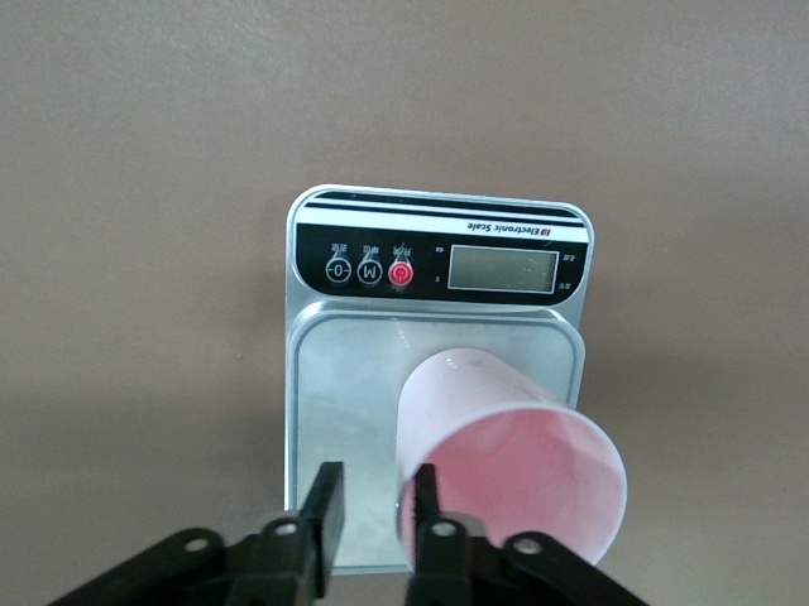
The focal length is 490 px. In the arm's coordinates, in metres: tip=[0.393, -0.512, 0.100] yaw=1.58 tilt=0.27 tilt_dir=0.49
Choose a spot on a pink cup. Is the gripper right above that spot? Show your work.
Pink cup: at (523, 463)
Spot straight below the gripper: (366, 389)
Offset right in the picture ≈ 0.069 m
Offset up in the picture ≈ -0.030 m
Picture right, in the arm's axes = (cos(yaw), sin(yaw)) = (cos(1.58), sin(1.58)) = (-0.009, 1.000)
Picture up, in the arm's axes = (-sin(yaw), cos(yaw)) = (-1.000, -0.009)
Move = offset right × picture right + offset up × picture up = 0.069 × (-0.009, 1.000) + (-0.030) × (-1.000, -0.009) = (0.029, 0.069) m
Goal = tip + move = (0.393, -0.512) + (0.029, 0.069) = (0.422, -0.443) m
Length of the move = √(0.029² + 0.069²) = 0.075 m
Lined up (within 0.02 m)? 0.075 ≥ 0.02, so no
